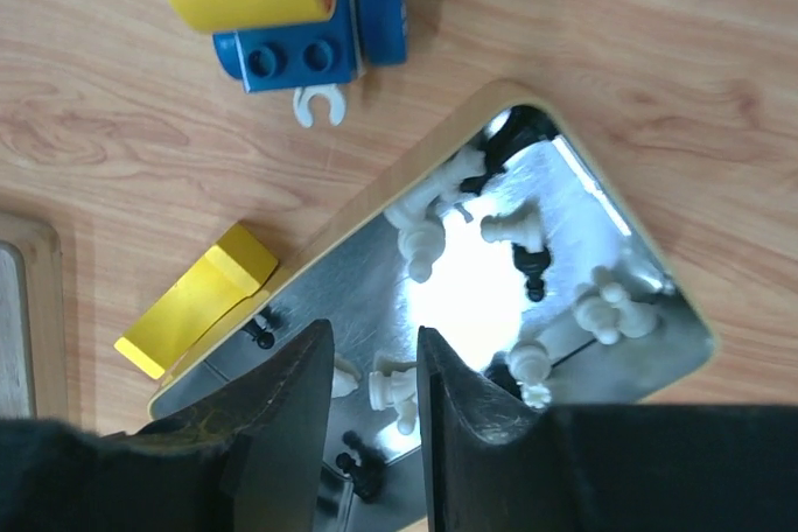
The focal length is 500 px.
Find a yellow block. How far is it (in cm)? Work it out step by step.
Location: (224, 278)
Opposite edges: (138, 365), (259, 244)
Size in the image = √((259 − 138)² + (365 − 244)²) = 171 px
Physical size ≈ 7.8 cm
Depth = focal length × physical size / size in the image = 500 × 7.8 / 171 = 22.8 cm
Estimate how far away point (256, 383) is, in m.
0.099
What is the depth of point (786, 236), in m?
0.196
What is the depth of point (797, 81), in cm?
17.3
